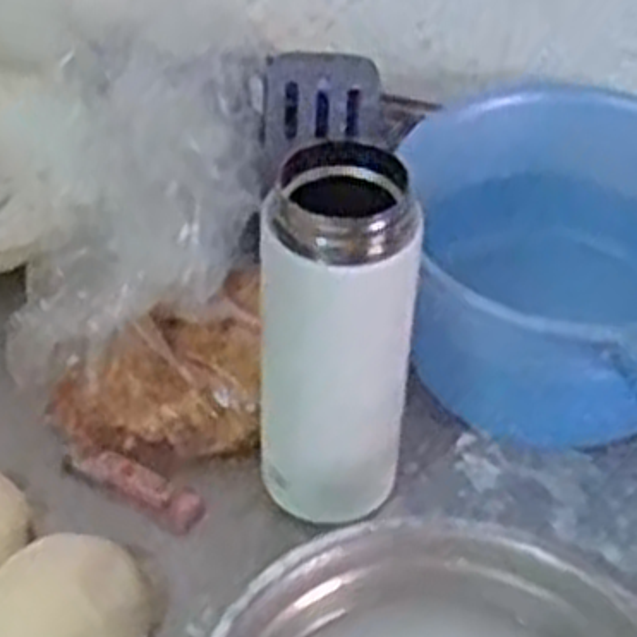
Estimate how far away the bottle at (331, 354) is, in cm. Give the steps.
Endpoints: (341, 140), (341, 524)
True size ≈ 16.6 cm
Size in pixels = 524 - 140 = 384 px
Focal length ≈ 1320 px
Distance = focal length · true size / size in pixels = 1320 · 16.6 / 384 = 57.1 cm
